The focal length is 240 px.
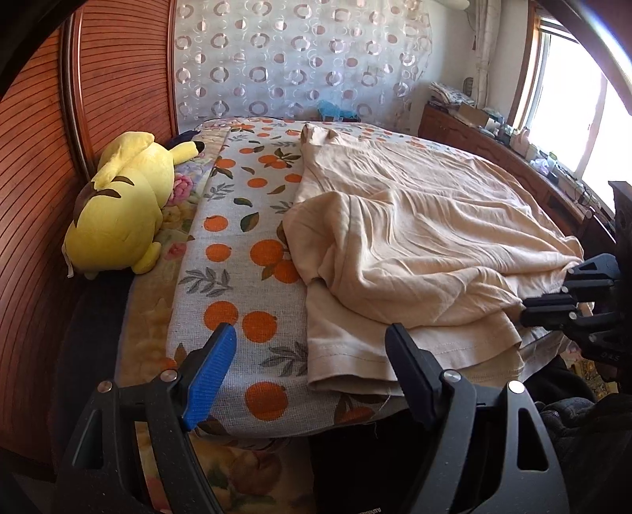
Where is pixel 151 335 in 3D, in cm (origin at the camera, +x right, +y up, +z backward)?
(-27.2, -11.9, -34.5)

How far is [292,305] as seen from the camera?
0.144 metres

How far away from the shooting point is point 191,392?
65 mm

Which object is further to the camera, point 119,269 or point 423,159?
point 119,269

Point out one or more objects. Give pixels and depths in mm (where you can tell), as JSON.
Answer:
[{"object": "wooden wall", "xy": [35, 158]}, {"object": "yellow plush toy", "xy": [118, 209], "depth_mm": 334}, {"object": "beige garment", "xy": [414, 245], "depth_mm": 174}, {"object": "bed", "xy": [245, 284], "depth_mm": 149}]

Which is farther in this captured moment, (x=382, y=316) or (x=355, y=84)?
(x=355, y=84)

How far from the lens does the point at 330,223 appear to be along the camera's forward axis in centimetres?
15.0

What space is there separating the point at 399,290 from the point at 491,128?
2096 mm

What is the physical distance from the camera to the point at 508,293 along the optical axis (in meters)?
0.134

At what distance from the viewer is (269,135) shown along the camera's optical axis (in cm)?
33.5

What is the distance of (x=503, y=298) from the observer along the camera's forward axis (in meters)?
0.131

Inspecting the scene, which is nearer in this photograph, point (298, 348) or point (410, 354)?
point (410, 354)

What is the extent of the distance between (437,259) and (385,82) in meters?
2.215

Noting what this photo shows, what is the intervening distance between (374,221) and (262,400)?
12.9cm

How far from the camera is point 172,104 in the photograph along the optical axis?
2.752ft

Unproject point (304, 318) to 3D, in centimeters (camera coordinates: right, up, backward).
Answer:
(-0.3, -3.0, -13.9)

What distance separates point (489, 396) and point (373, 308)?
7.9 centimetres

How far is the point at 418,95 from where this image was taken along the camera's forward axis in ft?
5.554
